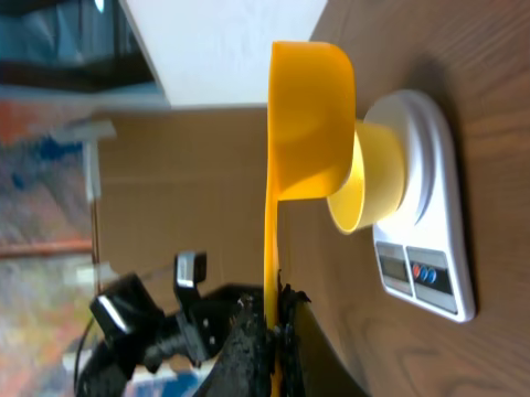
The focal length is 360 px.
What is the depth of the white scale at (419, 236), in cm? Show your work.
Actual size ≈ 21.4 cm
Opposite edges: (400, 92), (429, 310)
Size in pixels = √((429 − 400)² + (310 − 92)²) = 220 px
Distance from the camera = focal length × actual size ÷ size in pixels = 360 × 21.4 ÷ 220 = 35.0 cm
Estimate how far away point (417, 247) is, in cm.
35.0
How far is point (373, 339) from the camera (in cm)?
52.2
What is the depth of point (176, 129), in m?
1.152
